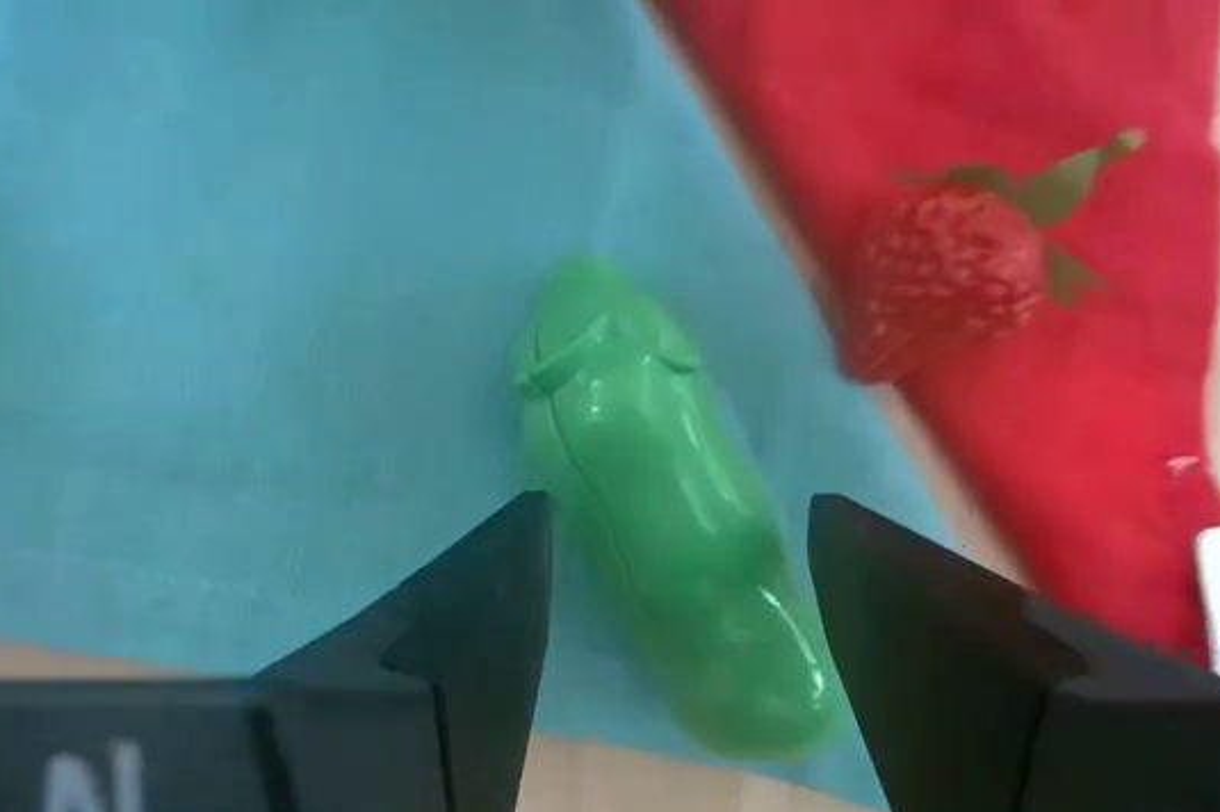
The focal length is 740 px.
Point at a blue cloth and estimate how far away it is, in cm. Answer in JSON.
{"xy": [210, 343], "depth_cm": 12.0}
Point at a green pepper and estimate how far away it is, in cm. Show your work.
Location: (671, 537)
Endpoints: (548, 279), (779, 758)
Apparent span = √((779 - 548)² + (758 - 279)²) = 532 px
Actual span ≈ 8.7 cm
Depth = focal length · actual span / apparent span = 740 · 8.7 / 532 = 12.1 cm
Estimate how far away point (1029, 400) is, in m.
0.145
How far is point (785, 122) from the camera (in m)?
0.138
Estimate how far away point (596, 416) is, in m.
0.114
